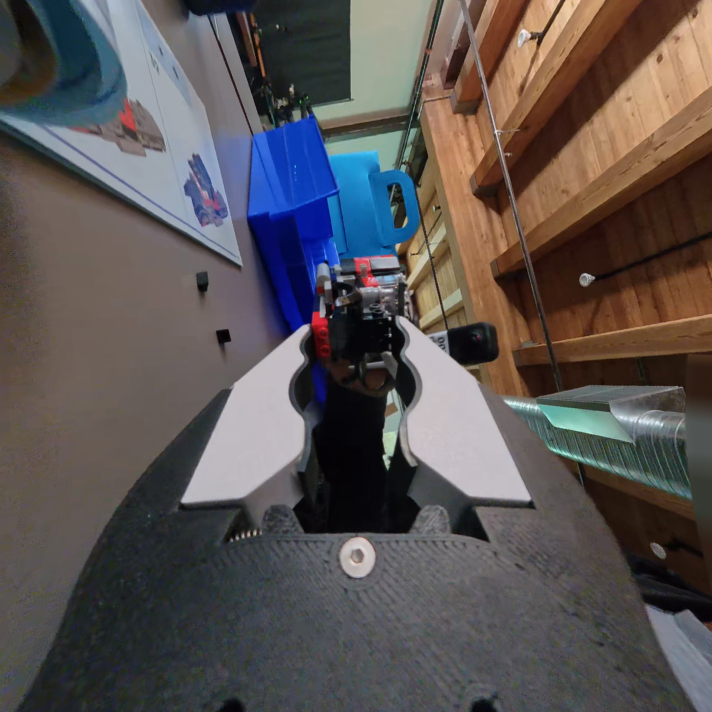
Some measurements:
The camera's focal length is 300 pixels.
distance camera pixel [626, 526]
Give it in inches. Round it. ~120 inches
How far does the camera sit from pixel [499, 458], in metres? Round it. ~0.07 metres
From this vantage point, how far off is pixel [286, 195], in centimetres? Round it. ~33 centimetres
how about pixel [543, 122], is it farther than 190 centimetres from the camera yes
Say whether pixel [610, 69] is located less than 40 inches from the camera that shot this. no
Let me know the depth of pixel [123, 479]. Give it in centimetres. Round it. ~9 centimetres
